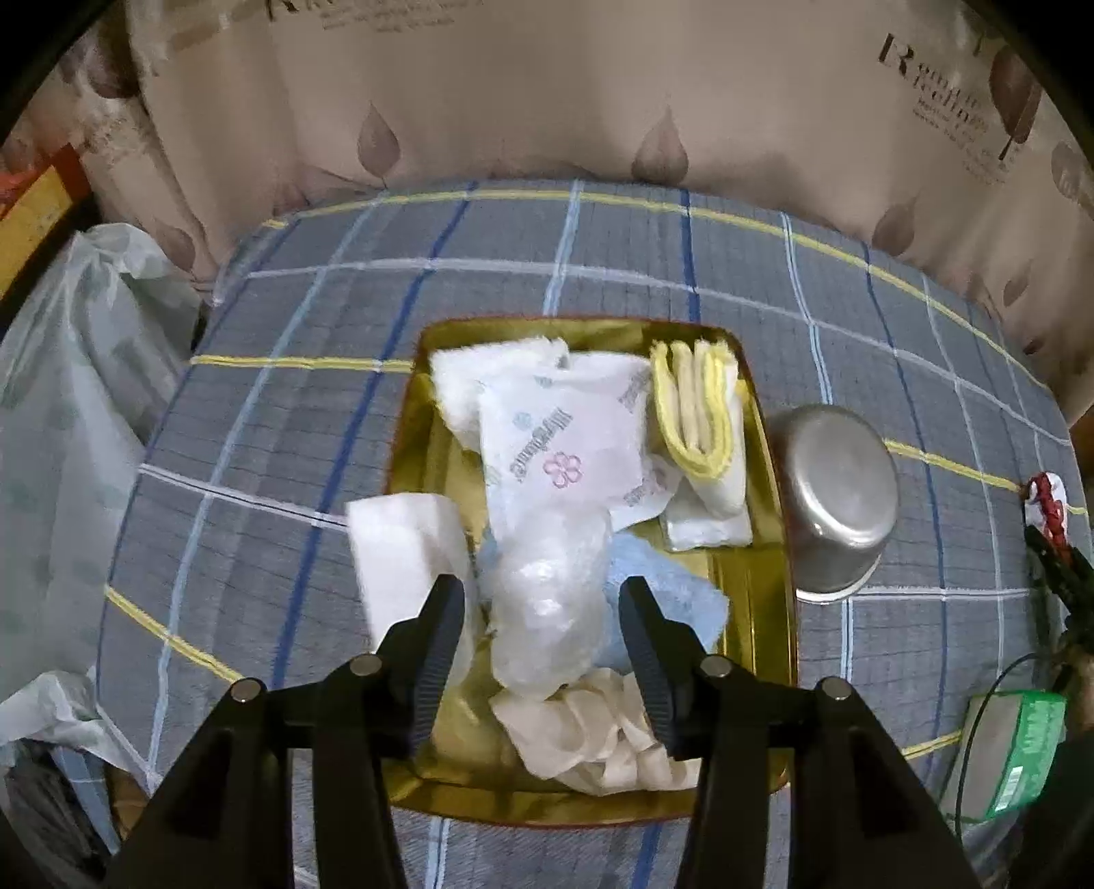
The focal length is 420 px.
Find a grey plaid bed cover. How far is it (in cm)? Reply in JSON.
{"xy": [233, 569], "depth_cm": 20.4}
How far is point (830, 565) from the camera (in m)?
0.179
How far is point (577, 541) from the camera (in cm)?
14.3
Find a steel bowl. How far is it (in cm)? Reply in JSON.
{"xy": [837, 473], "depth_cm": 18.1}
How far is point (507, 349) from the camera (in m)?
0.198
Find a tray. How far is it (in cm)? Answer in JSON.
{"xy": [469, 773], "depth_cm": 16.2}
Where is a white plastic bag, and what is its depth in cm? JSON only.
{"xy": [545, 587], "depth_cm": 13.8}
